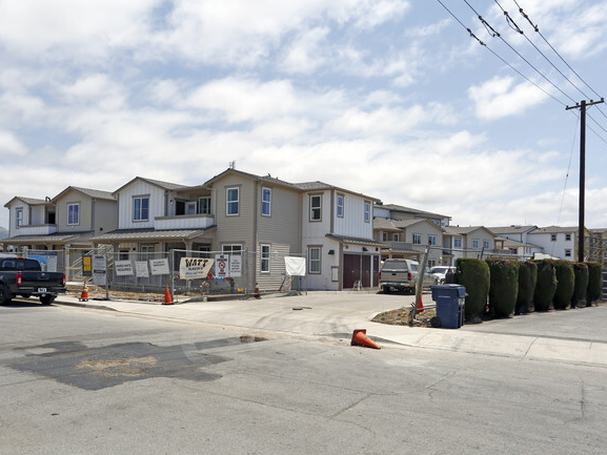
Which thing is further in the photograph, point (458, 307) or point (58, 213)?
point (58, 213)

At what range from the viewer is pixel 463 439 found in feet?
17.0

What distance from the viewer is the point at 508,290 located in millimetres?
15467

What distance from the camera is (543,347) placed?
11.2 metres

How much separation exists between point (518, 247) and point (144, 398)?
263ft

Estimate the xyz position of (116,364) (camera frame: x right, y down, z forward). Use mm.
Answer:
(-3128, 2287, 8581)

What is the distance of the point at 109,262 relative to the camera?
3254cm

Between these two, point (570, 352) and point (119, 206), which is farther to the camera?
point (119, 206)

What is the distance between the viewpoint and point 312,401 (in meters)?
6.50

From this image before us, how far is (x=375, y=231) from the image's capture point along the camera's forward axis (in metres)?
52.6

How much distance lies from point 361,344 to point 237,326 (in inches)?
184

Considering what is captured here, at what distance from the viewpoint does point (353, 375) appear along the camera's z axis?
8.18 m

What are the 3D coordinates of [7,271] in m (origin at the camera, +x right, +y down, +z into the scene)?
(-11.07, 1.66, 19.30)

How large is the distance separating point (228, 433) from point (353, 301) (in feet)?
57.1

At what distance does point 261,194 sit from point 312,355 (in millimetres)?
19245

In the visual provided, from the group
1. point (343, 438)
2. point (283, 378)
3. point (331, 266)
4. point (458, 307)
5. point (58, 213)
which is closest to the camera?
point (343, 438)

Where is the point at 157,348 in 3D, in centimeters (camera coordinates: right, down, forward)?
(-292, 242, 1026)

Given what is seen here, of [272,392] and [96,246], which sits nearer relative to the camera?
[272,392]

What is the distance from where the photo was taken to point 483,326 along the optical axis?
46.4ft

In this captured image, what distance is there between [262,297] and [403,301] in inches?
252

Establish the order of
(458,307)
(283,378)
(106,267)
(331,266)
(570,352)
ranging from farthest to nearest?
(331,266)
(106,267)
(458,307)
(570,352)
(283,378)

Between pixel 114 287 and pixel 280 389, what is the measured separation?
918 inches

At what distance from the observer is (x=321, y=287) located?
101 ft
